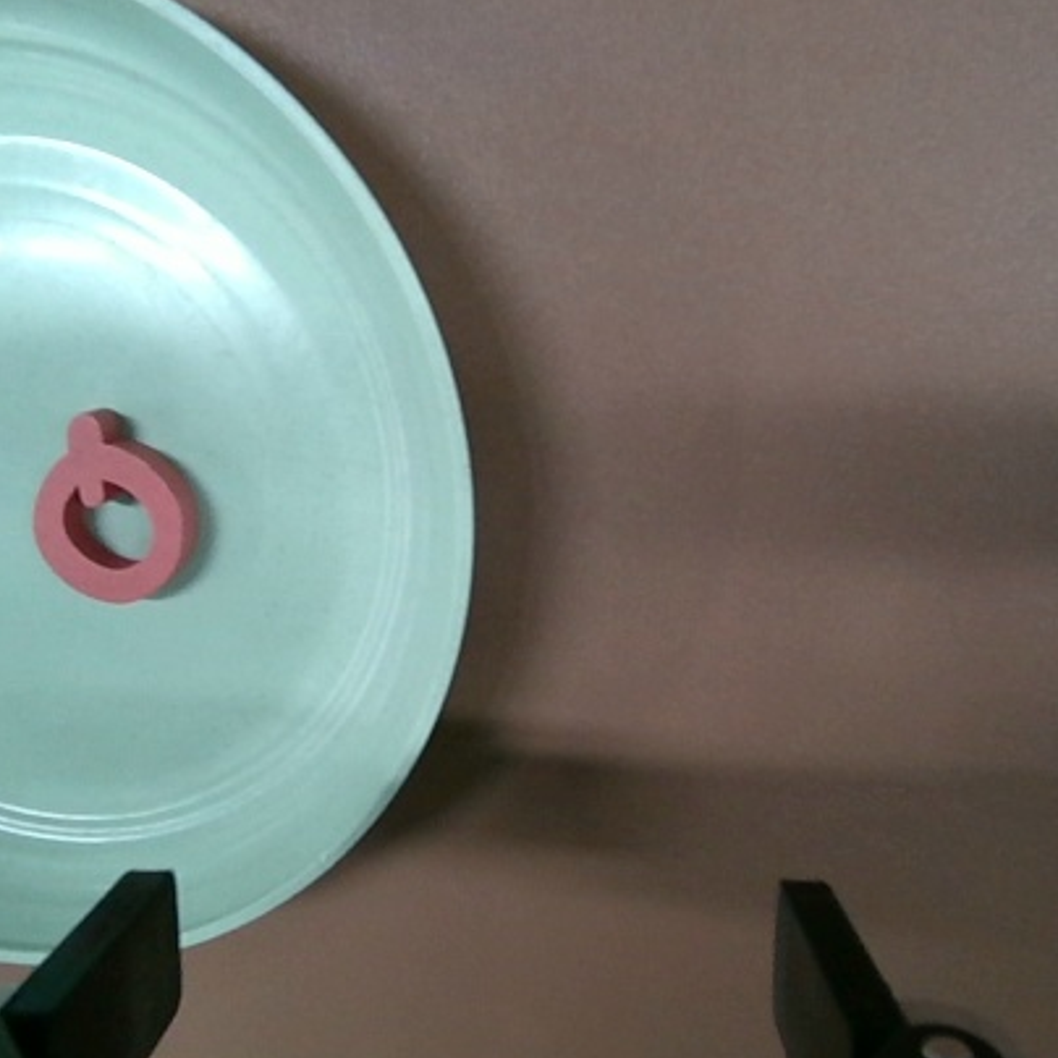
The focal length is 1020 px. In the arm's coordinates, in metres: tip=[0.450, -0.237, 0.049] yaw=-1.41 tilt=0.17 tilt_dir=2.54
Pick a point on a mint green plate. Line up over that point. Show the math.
Mint green plate: at (6, 195)
Where the gripper would land: (525, 778)
Gap right in the picture ≈ -0.098 m
Gap up in the picture ≈ 0.124 m
Picture right, in the arm's axes = (cos(yaw), sin(yaw)) = (cos(-1.41), sin(-1.41)) = (0.160, -0.987)
Picture up, in the arm's axes = (-sin(yaw), cos(yaw)) = (0.987, 0.160)
Move = gap right × picture right + gap up × picture up = -0.098 × (0.160, -0.987) + 0.124 × (0.987, 0.160) = (0.107, 0.117) m
New position = tip + move = (0.450, -0.237) + (0.107, 0.117) = (0.557, -0.120) m
Length of the move = √(0.107² + 0.117²) = 0.159 m
Already lined up (within 0.02 m)? 0.159 ≥ 0.02, so no
